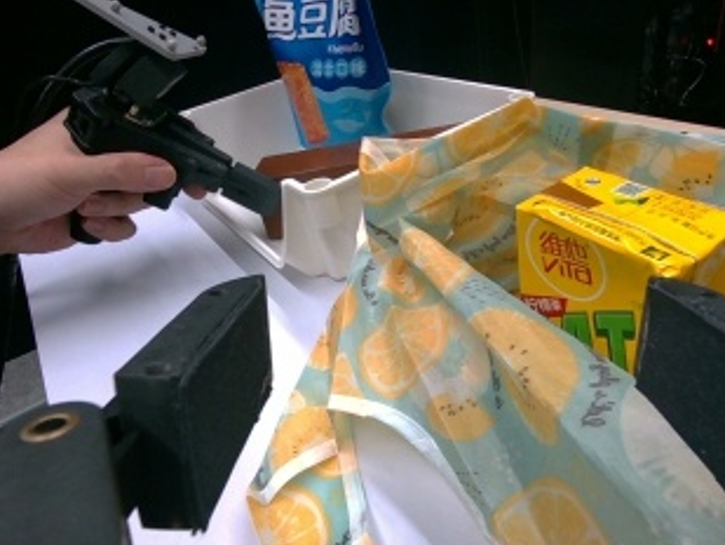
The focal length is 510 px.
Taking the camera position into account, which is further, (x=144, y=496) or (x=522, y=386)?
(x=522, y=386)

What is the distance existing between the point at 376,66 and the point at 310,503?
1.160 ft

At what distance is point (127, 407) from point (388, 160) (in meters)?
0.19

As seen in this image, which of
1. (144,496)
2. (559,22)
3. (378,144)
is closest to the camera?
(144,496)

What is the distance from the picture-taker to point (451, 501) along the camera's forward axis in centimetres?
20.6

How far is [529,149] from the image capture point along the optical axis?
239 mm

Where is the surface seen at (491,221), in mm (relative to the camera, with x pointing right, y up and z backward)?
(69, 27, -265)

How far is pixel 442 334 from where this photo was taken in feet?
0.70

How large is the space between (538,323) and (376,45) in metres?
0.34

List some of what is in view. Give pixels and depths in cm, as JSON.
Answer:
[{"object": "bag fabric", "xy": [463, 344], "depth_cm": 20.3}, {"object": "carton", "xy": [615, 261], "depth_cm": 15.2}]

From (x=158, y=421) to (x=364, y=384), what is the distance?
0.16 m

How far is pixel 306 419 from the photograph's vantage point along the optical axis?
0.24 m

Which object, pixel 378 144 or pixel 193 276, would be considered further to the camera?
pixel 193 276

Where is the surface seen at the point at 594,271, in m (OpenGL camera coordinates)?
(0.077, 0.000, -0.162)

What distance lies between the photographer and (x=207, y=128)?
20.67 inches

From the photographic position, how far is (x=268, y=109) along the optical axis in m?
0.55

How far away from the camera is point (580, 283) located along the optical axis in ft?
0.56

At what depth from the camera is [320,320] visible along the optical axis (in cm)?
32.5
